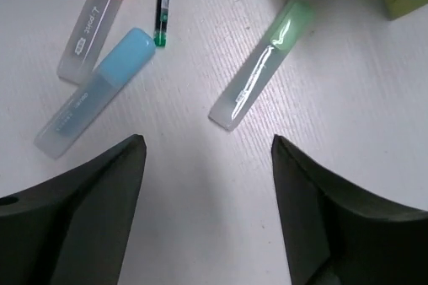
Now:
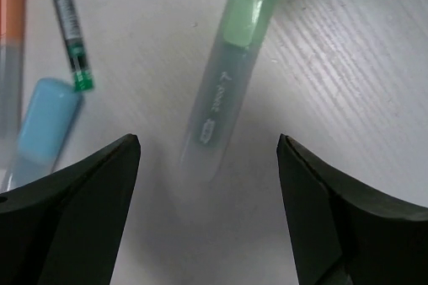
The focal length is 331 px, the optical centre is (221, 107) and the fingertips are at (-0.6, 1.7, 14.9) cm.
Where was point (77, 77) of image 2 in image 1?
[158, 35]
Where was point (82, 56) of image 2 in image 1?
[165, 23]
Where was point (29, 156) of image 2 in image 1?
[107, 77]
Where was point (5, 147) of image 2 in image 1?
[83, 69]
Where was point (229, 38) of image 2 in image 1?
[273, 41]
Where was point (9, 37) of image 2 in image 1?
out of view
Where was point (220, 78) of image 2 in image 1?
[258, 65]
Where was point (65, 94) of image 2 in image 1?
[150, 43]
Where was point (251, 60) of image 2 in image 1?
[280, 60]
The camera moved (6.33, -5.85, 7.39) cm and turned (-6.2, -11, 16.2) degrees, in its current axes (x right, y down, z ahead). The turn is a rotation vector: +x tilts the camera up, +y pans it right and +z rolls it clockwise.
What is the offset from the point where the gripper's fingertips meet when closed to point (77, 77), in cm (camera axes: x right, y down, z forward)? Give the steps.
In image 1: (158, 35)
Lens distortion: small
Without the rotation = (158, 35) rotated by (6.2, 11, -16.2) degrees = (198, 11)
Parallax in x = 198 - 77 = 121 px
Pixels from centre = 198 - 221 = -23 px
Depth = (focal length * move right - pixels from centre * move ahead) / parallax = (331 * 6.33 - (-23) * 7.39) / 121 = (2095.23 - (-169.97)) / 121 = 2265.2 / 121 = 18.7 cm
Right of the camera = (x - centre x) * depth / focal length = (77 - 221) * 18.7 / 331 = -8.1 cm
Down from the camera = (y - centre y) * depth / focal length = (77 - 107) * 18.7 / 331 = -1.7 cm
Offset = (right, down, depth) - fingertips = (-8.1, -1.7, 18.7) - (-0.6, 1.7, 14.9) = (-7.5, -3.4, 3.8) cm
Between the fingers? no
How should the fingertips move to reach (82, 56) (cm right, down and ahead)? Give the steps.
In image 1: (165, 23)
Lens distortion: small
Without the rotation = (165, 23) rotated by (6.2, 11, -16.2) degrees = (201, -3)
Parallax in x = 201 - 82 = 119 px
Pixels from centre = 201 - 221 = -20 px
Depth = (focal length * move right - pixels from centre * move ahead) / parallax = (331 * 6.33 - (-20) * 7.39) / 119 = (2095.23 - (-147.8)) / 119 = 2243.03 / 119 = 18.8 cm
Right of the camera = (x - centre x) * depth / focal length = (82 - 221) * 18.8 / 331 = -7.9 cm
Down from the camera = (y - centre y) * depth / focal length = (56 - 107) * 18.8 / 331 = -2.9 cm
Offset = (right, down, depth) - fingertips = (-7.9, -2.9, 18.8) - (-0.6, 1.7, 14.9) = (-7.3, -4.6, 3.9) cm
Between the fingers? no
